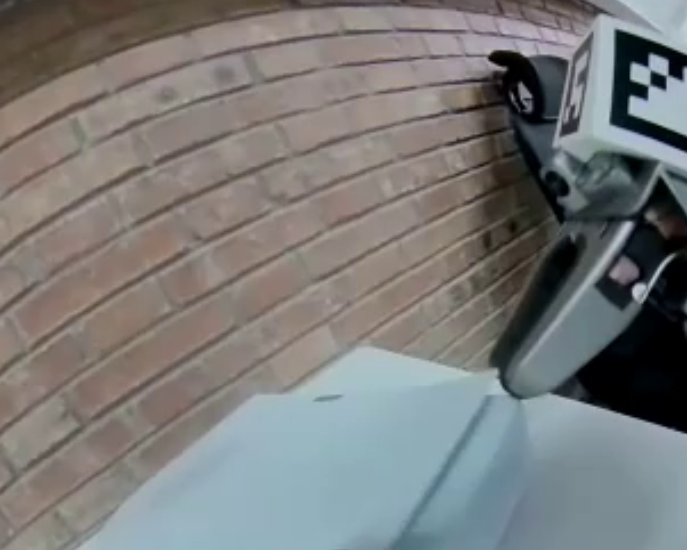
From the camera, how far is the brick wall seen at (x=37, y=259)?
34.5 centimeters

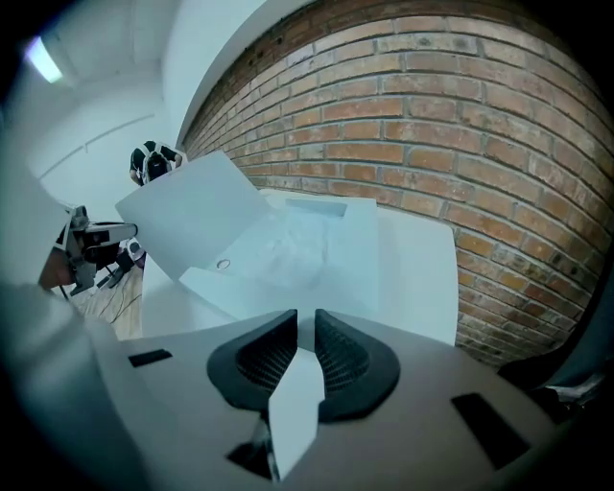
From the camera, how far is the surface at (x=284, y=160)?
55.8 centimeters

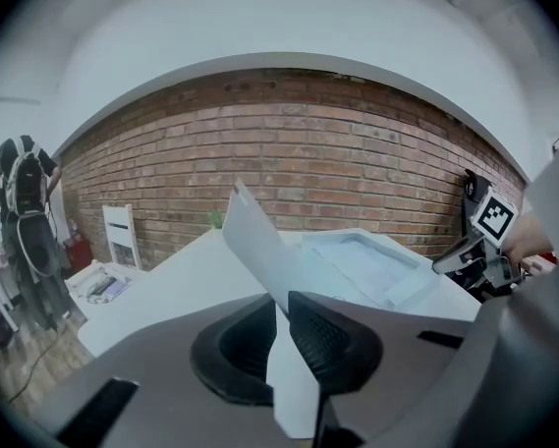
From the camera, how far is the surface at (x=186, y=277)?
31.1 centimeters

